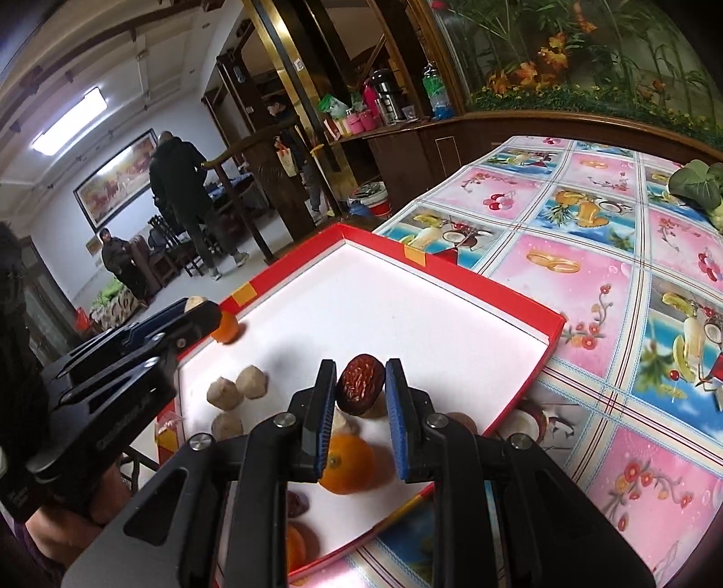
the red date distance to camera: 10.8 cm
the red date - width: 1.8 cm
